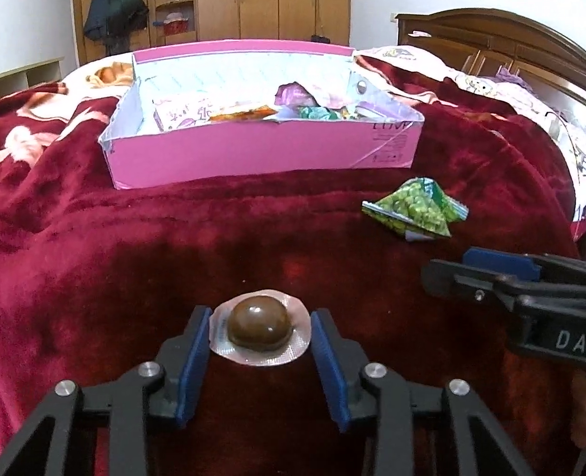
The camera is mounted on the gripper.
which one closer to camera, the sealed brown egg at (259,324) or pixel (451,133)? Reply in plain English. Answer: From the camera's viewpoint, the closer of the sealed brown egg at (259,324) and pixel (451,133) is the sealed brown egg at (259,324).
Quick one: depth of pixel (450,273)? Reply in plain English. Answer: Relative to the camera, pixel (450,273) sits at a depth of 5.0 in.
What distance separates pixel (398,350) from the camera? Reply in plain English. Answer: Relative to the camera, pixel (398,350) sits at a depth of 4.5 in.
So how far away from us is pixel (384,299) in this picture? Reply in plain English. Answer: The picture puts pixel (384,299) at a depth of 5.4 in.
